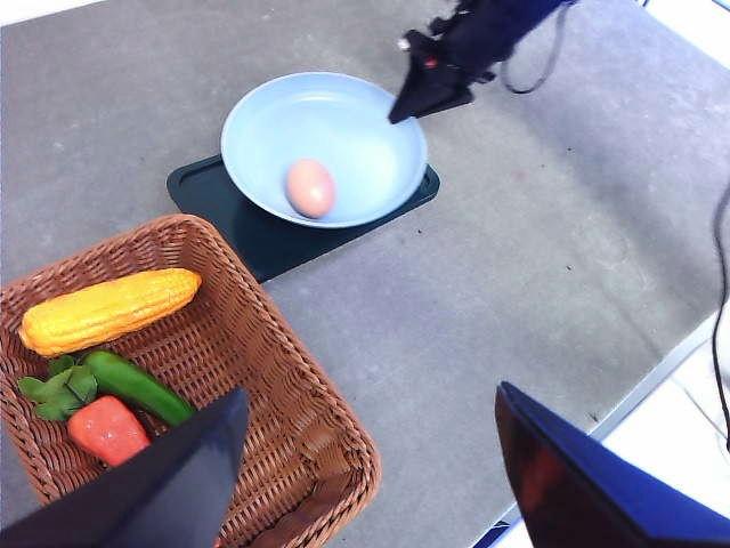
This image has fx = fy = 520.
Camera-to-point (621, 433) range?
47.8 cm
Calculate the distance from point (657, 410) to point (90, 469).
49.0 cm
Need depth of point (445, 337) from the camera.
50.5 cm
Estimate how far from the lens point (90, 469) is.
38.2 cm
